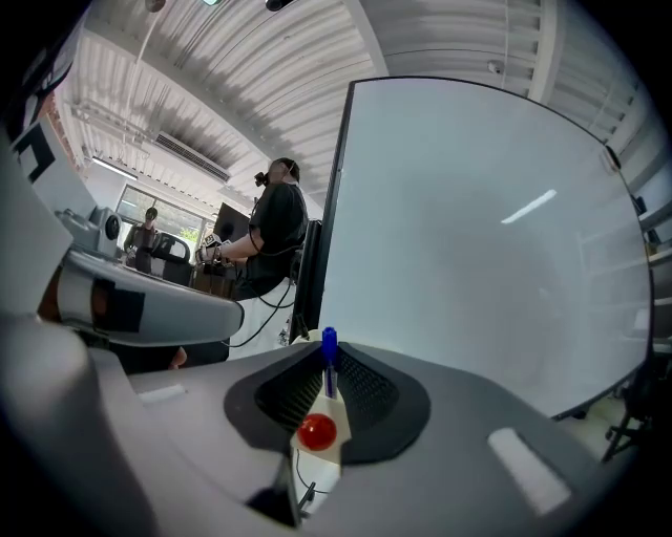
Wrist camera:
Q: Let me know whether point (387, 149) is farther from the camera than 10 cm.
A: Yes.
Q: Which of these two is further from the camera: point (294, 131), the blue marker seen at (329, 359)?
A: Point (294, 131).
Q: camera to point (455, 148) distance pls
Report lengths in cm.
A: 22.0 cm.
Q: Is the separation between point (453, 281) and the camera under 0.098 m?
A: No.
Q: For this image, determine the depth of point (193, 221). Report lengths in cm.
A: 379.4 cm.
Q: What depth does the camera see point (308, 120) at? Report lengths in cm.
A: 152.1 cm.
